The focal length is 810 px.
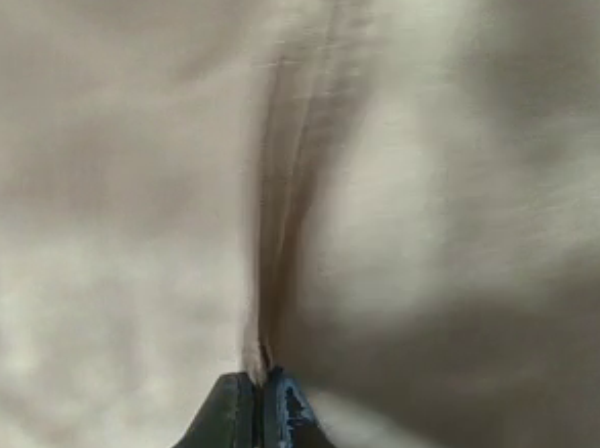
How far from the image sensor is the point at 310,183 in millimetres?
132

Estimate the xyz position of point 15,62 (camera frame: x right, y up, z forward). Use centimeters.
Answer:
(-6.0, 3.4, 17.1)

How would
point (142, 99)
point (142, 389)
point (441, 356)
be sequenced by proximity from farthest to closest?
1. point (142, 389)
2. point (142, 99)
3. point (441, 356)

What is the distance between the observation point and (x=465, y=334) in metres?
0.125

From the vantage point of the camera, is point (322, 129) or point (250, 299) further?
point (250, 299)

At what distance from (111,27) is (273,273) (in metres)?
0.054

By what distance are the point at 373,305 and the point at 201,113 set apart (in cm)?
4.5

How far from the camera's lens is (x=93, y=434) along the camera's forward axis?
0.221m

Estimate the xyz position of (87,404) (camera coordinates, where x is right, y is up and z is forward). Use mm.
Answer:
(-58, -49, 214)

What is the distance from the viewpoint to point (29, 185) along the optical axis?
18.7 cm

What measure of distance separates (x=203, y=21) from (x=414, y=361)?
0.066m

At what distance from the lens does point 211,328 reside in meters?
0.164

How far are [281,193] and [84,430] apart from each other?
0.121m

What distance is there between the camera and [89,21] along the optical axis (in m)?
0.152

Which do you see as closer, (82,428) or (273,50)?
(273,50)

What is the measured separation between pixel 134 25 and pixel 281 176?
0.039m

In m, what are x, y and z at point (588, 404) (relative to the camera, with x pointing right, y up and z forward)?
(0.042, -0.027, 0.118)

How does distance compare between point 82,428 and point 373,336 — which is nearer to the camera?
point 373,336

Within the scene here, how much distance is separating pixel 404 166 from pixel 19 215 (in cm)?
11.3

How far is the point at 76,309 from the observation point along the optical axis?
0.196m

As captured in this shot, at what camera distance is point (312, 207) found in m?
0.134

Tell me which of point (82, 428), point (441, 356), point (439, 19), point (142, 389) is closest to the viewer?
point (439, 19)

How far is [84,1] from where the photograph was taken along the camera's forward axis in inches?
5.90
